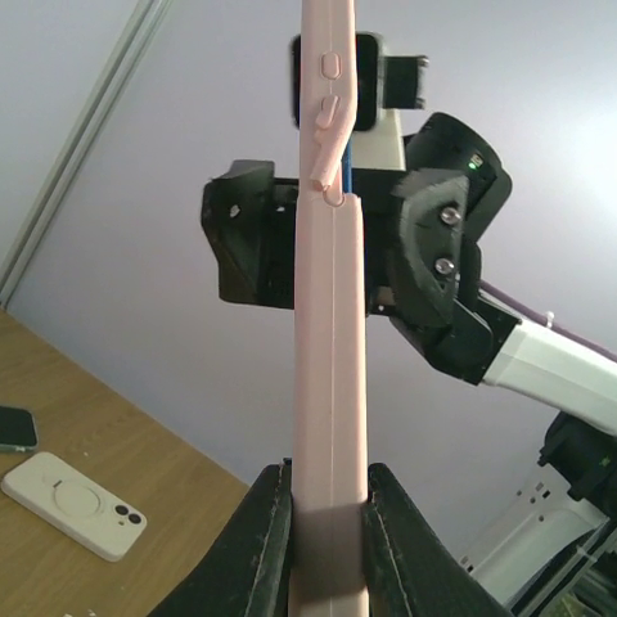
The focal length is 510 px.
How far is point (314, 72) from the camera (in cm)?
10.3
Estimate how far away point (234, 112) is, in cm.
77.4
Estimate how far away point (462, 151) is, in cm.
29.5
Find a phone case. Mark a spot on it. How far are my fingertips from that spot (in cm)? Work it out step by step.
Where the fingertips would meet: at (328, 494), depth ≈ 9.5 cm
Phone case: at (45, 485), depth ≈ 54.2 cm
Ahead = object depth − fingertip depth = 54.2 − 9.5 = 44.7 cm
Right of the fingertips ≈ -30.3 cm
Down from the fingertips ≈ 15.2 cm
Straight-line distance = √(ahead² + right² + down²) = √(44.7² + (-30.3)² + 15.2²) = 56.1 cm
